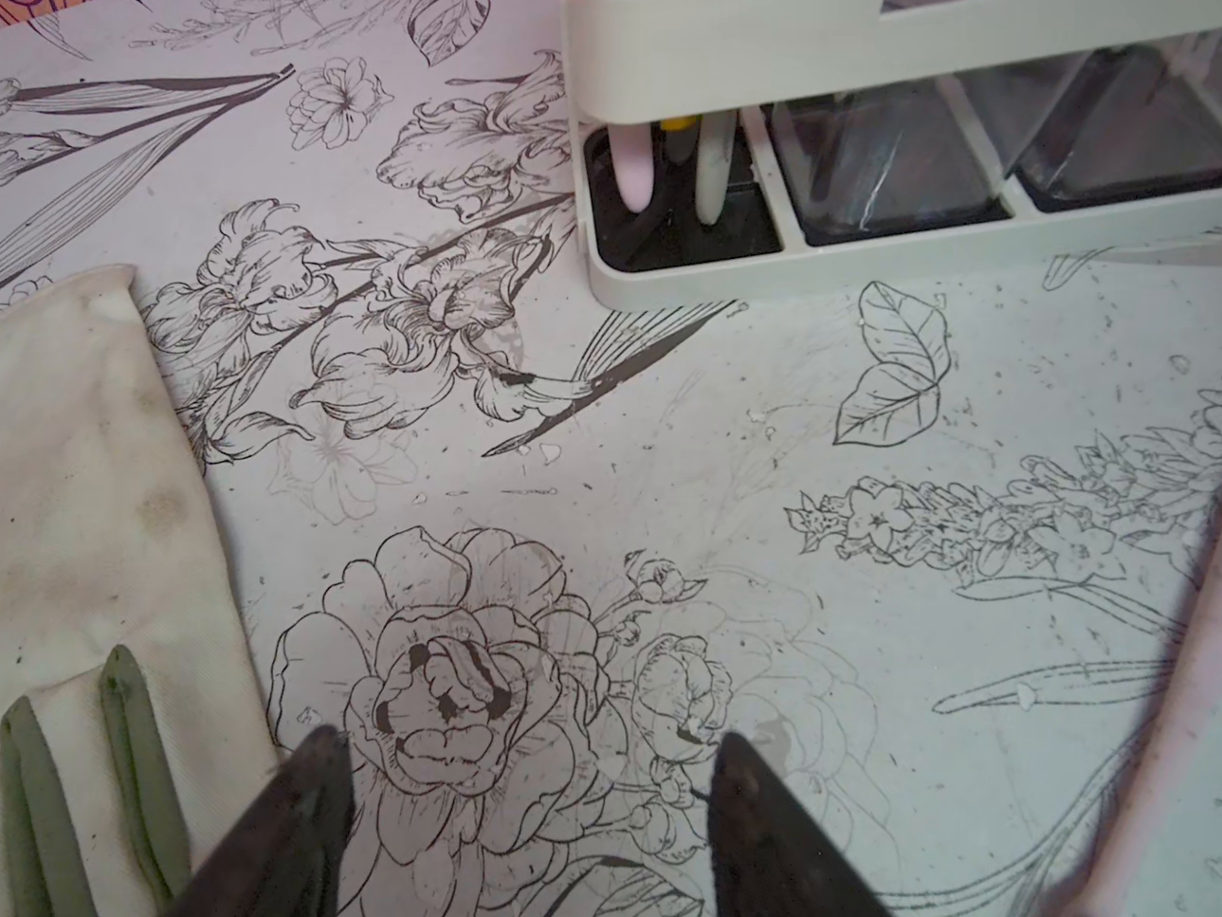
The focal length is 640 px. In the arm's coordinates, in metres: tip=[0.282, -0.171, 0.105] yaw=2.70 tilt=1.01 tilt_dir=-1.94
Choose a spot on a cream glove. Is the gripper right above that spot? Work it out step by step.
Cream glove: at (25, 488)
Spot straight below the gripper: (570, 784)
Offset right in the picture ≈ -0.193 m
Offset up in the picture ≈ 0.088 m
Picture right, in the arm's axes = (cos(yaw), sin(yaw)) = (cos(2.70), sin(2.70)) = (-0.904, 0.427)
Picture up, in the arm's axes = (-sin(yaw), cos(yaw)) = (-0.427, -0.904)
Move = offset right * picture right + offset up * picture up = -0.193 * (-0.904, 0.427) + 0.088 * (-0.427, -0.904) = (0.137, -0.162) m
New position = tip + move = (0.282, -0.171) + (0.137, -0.162) = (0.419, -0.333) m
Length of the move = sqrt(0.137^2 + (-0.162)^2) = 0.212 m
Lined up (within 0.02 m)? 0.212 >= 0.02, so no
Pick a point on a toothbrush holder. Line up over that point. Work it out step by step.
Toothbrush holder: at (930, 14)
Spot straight below the gripper: (570, 784)
Offset right in the picture ≈ 0.097 m
Offset up in the picture ≈ 0.145 m
Picture right, in the arm's axes = (cos(yaw), sin(yaw)) = (cos(2.70), sin(2.70)) = (-0.904, 0.427)
Picture up, in the arm's axes = (-sin(yaw), cos(yaw)) = (-0.427, -0.904)
Move = offset right * picture right + offset up * picture up = 0.097 * (-0.904, 0.427) + 0.145 * (-0.427, -0.904) = (-0.150, -0.090) m
New position = tip + move = (0.282, -0.171) + (-0.150, -0.090) = (0.132, -0.261) m
Length of the move = sqrt((-0.150)^2 + (-0.090)^2) = 0.175 m
Lined up to begin with (within 0.02 m)? 0.175 >= 0.02, so no
